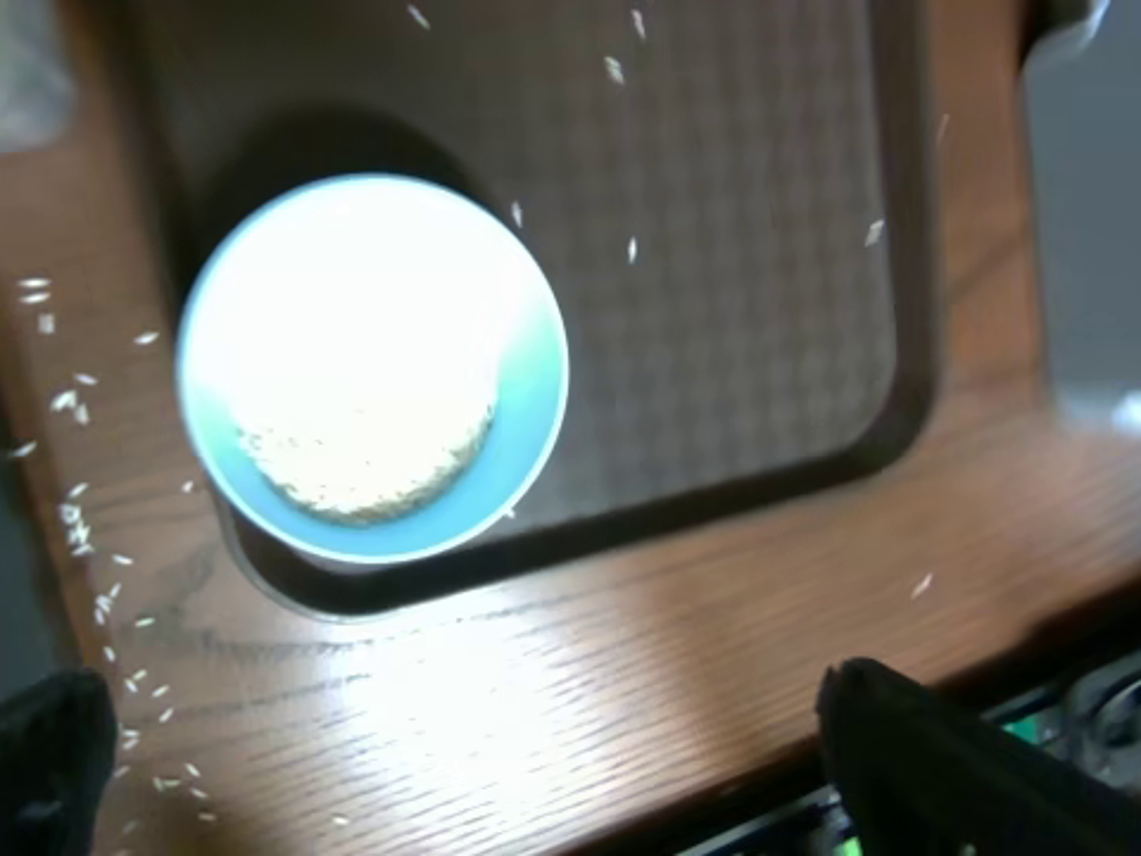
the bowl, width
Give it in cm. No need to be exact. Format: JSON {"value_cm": 12}
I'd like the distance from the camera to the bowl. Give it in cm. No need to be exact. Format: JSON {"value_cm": 25}
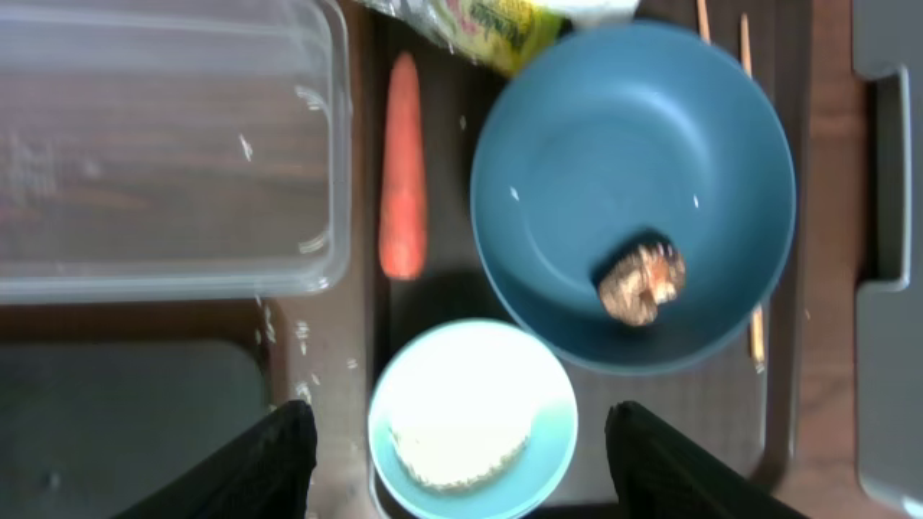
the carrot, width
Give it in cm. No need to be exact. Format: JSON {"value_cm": 2}
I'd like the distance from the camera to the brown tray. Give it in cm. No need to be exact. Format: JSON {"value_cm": 34}
